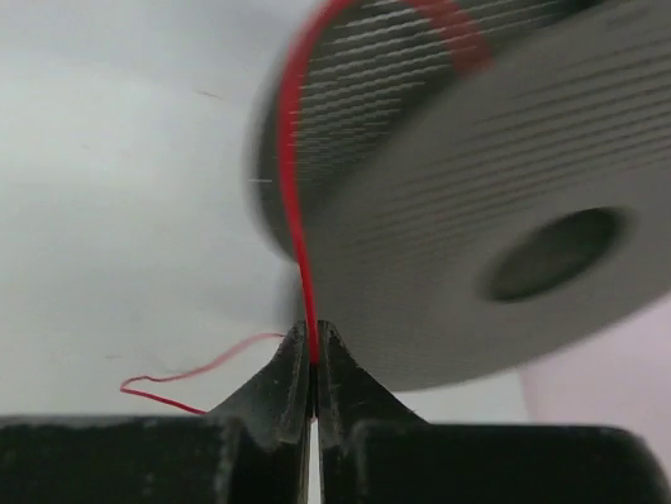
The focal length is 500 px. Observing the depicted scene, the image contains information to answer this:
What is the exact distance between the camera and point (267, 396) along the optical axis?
87 millimetres

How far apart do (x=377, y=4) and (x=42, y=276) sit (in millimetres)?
280

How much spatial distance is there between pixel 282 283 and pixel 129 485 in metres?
0.398

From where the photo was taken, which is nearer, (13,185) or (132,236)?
(13,185)

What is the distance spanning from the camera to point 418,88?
0.134 m

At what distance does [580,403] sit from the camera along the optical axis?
1.786ft

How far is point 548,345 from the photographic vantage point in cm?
22.5

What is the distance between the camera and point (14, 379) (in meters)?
0.283

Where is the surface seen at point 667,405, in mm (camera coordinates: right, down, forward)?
(324, 150, 482)

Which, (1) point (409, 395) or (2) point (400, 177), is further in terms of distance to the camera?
(1) point (409, 395)

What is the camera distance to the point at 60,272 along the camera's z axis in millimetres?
318

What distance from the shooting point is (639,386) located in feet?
1.648

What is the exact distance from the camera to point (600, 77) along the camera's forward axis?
12.3 centimetres

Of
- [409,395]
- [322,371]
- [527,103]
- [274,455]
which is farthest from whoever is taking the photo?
[409,395]

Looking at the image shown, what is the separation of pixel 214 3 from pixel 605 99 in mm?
444

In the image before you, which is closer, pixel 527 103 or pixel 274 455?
pixel 274 455

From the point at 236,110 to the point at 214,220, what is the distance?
0.377 ft

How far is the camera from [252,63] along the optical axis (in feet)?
1.591

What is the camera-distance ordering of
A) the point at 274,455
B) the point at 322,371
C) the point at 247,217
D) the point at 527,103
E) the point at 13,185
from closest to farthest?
1. the point at 274,455
2. the point at 322,371
3. the point at 527,103
4. the point at 13,185
5. the point at 247,217

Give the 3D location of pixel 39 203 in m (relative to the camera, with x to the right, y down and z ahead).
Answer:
(-0.198, -0.033, 0.324)

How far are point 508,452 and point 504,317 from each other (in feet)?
0.593

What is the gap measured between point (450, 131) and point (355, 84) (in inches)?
1.18

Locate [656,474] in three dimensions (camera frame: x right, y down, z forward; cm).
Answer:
(2.1, 1.5, 3.2)
